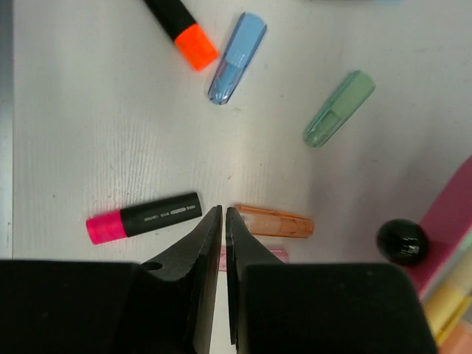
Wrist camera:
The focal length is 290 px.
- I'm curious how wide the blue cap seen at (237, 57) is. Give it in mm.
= 24
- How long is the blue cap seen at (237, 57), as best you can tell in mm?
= 86
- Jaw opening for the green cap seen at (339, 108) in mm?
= 26
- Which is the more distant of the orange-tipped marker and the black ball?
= orange-tipped marker
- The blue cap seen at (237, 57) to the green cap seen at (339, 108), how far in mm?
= 107
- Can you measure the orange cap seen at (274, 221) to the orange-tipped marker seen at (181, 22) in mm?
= 198
